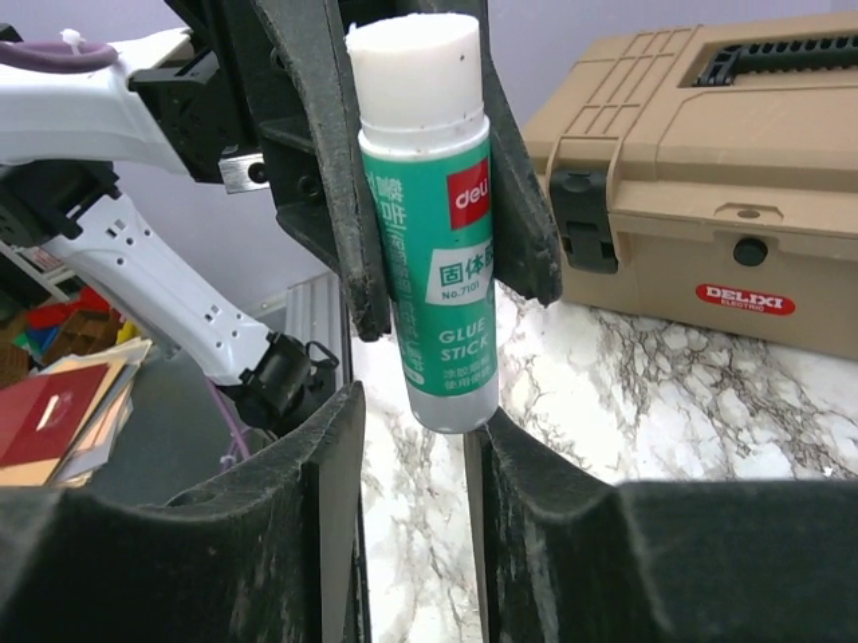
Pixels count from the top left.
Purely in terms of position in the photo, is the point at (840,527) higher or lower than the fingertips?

lower

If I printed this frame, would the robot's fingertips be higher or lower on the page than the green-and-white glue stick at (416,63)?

lower

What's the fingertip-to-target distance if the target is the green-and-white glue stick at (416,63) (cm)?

10.0 cm

